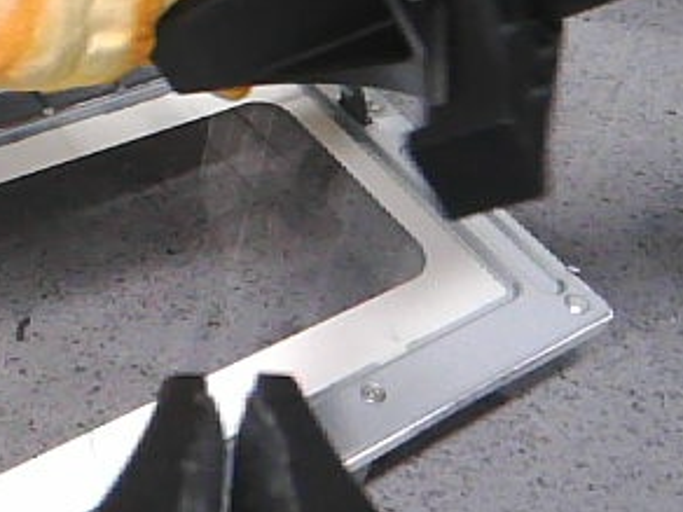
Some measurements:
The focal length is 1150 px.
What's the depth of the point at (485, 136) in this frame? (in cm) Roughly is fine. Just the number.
20
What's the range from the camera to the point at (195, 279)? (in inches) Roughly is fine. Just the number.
15
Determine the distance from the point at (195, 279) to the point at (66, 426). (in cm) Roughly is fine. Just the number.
7
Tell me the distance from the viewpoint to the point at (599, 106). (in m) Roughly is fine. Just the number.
0.48
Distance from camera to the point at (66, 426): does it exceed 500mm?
no
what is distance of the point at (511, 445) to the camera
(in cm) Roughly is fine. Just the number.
35
